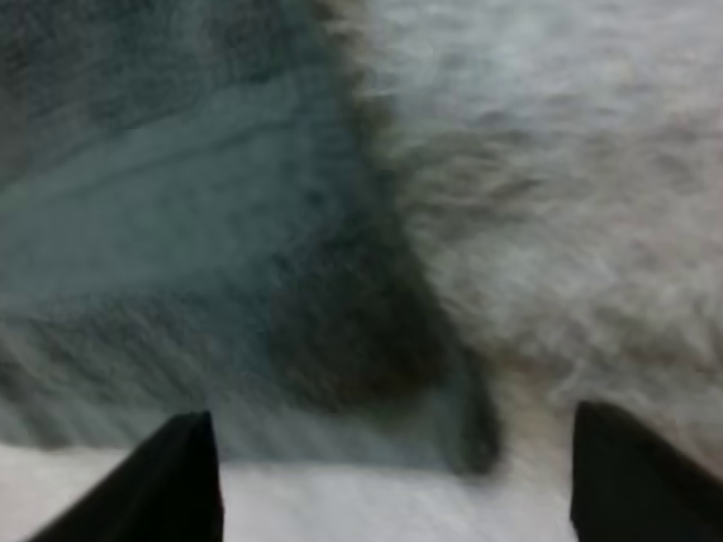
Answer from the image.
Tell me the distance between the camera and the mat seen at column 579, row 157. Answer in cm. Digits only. 9.3
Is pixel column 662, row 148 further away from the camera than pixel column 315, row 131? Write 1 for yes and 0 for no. 0
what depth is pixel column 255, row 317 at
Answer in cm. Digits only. 13.2
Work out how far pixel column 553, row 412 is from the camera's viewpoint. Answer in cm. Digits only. 11.1
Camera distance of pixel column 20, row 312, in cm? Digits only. 17.4
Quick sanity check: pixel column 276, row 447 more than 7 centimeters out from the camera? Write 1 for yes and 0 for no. 1
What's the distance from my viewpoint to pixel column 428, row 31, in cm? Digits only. 9.8
